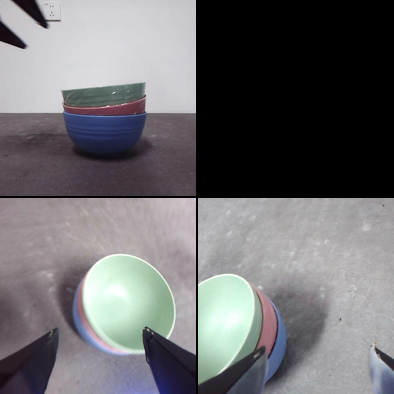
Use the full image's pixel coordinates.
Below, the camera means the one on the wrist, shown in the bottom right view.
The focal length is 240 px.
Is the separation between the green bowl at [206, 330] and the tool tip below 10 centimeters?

no

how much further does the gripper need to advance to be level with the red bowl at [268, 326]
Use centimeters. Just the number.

13.7

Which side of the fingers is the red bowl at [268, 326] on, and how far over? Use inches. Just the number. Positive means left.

2.3

